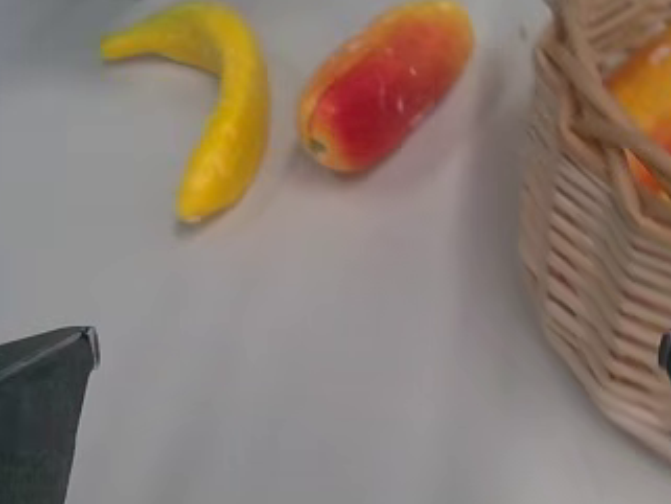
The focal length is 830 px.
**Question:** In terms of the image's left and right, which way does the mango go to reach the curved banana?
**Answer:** left

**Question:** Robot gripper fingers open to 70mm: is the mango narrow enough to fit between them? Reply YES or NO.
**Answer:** YES

